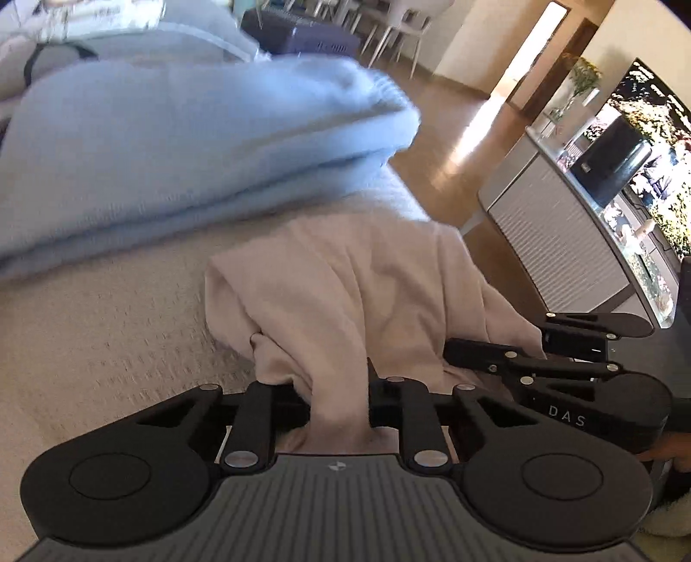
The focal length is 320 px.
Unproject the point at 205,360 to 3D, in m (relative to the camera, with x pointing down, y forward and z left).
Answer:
(0.036, 0.148, 0.067)

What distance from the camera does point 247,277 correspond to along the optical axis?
0.13 m

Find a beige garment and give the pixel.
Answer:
(354, 285)

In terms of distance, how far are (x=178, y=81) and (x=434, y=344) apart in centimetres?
22.8

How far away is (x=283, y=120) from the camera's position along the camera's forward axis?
181 millimetres

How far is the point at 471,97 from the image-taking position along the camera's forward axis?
9.176 ft

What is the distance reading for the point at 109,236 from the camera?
142 mm

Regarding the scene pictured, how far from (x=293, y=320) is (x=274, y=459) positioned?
60mm

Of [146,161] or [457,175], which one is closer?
[146,161]

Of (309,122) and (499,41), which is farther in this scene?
(499,41)

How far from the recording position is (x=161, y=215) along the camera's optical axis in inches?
6.09

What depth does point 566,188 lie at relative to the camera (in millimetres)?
602

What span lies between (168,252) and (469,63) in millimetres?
3668

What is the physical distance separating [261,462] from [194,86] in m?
0.22

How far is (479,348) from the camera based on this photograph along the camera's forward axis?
151mm

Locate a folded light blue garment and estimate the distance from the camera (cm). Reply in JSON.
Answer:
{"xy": [181, 146], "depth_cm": 15.3}

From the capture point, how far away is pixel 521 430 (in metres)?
0.06

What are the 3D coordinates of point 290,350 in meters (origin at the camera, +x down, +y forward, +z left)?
(0.021, 0.109, 0.017)

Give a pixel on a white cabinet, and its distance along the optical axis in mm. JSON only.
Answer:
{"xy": [557, 238], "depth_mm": 655}

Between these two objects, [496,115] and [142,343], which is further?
[496,115]
